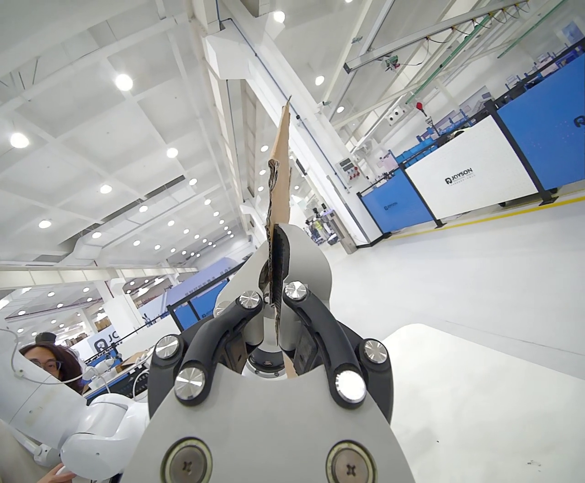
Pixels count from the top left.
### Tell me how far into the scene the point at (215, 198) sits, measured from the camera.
6.29 m

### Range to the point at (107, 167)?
3.61 m

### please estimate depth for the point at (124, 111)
3.05 m

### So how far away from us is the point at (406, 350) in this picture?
0.48 m

